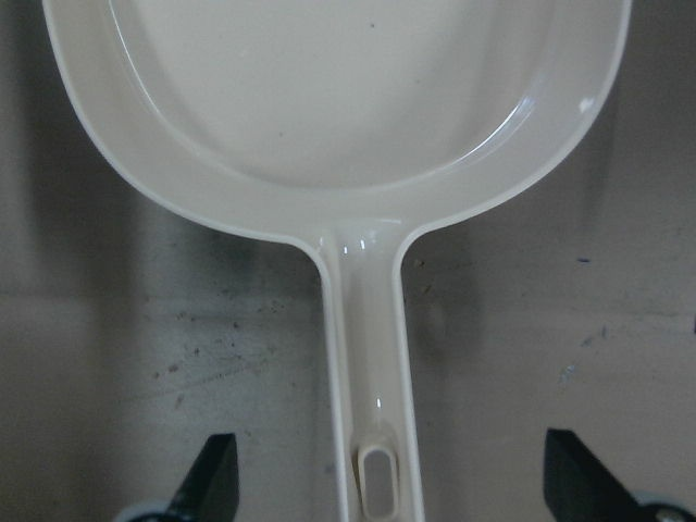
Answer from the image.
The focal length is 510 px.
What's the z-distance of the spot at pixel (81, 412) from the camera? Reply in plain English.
The spot at pixel (81, 412) has a depth from the camera of 27.7 cm.
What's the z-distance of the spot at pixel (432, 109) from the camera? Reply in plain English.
The spot at pixel (432, 109) has a depth from the camera of 23.9 cm.
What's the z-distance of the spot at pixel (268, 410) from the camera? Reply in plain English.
The spot at pixel (268, 410) has a depth from the camera of 27.6 cm.
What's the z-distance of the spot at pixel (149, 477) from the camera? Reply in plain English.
The spot at pixel (149, 477) has a depth from the camera of 28.6 cm.
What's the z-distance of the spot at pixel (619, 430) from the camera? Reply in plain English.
The spot at pixel (619, 430) has a depth from the camera of 27.8 cm.
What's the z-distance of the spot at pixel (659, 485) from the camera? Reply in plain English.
The spot at pixel (659, 485) has a depth from the camera of 28.5 cm.
